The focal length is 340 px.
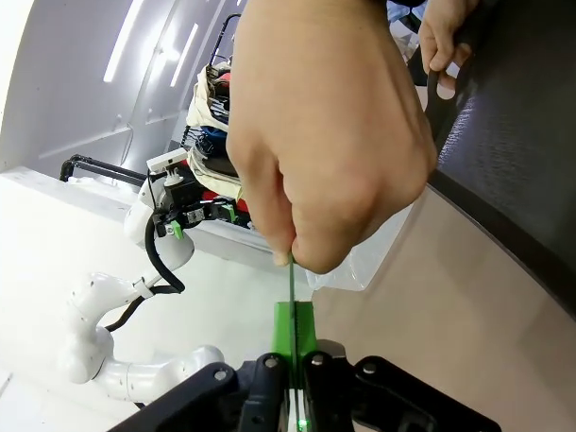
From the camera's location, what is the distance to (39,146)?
1961 mm

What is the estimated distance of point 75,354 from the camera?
0.66 meters

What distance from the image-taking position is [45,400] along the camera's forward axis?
6.906 feet

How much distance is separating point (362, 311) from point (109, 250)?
163.1 cm

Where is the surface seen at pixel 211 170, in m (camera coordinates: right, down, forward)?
(-0.412, -0.244, 1.784)

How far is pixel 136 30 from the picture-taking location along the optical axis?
111.67 inches

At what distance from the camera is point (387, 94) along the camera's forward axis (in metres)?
0.12

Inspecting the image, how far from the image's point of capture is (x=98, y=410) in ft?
7.50

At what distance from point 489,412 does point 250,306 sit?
1780mm

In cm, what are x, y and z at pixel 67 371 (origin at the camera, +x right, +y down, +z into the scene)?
(-53.7, 37.3, 64.0)

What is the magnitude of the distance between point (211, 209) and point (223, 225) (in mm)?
1633

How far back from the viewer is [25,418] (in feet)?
6.03

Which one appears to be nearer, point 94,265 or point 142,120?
point 94,265

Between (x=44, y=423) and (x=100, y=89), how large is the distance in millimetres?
2988

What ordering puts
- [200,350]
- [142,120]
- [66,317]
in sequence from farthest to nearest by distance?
[142,120], [200,350], [66,317]

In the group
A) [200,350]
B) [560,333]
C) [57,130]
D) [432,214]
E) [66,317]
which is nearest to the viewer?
[560,333]

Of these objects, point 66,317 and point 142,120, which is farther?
point 142,120

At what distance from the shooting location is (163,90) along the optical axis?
15.162 ft

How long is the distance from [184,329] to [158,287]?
1356mm

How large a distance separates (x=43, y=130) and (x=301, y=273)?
2.07m

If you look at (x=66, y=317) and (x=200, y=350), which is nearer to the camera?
(x=66, y=317)

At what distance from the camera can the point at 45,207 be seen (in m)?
1.64

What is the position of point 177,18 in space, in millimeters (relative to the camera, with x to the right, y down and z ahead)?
(-1433, -2566, 3737)
